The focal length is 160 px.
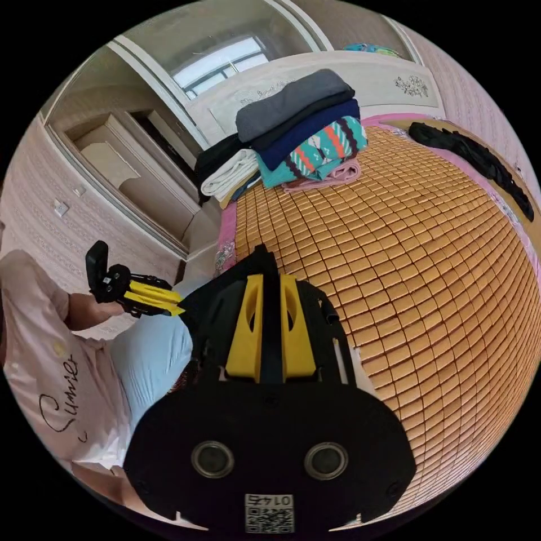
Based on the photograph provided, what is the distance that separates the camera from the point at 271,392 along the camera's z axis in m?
0.046

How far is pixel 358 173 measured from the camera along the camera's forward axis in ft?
1.440

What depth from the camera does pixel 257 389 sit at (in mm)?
47

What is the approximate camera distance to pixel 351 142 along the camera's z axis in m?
0.388

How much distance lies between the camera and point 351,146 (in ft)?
1.304

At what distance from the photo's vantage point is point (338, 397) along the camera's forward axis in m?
0.042

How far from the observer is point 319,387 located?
0.046m

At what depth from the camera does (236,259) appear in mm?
520

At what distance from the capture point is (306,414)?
3.9 centimetres
